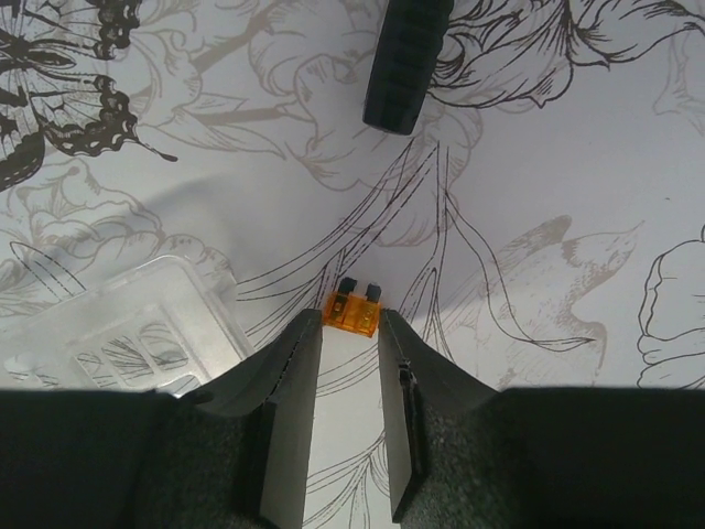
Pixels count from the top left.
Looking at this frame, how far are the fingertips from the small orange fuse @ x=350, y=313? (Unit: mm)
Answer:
5
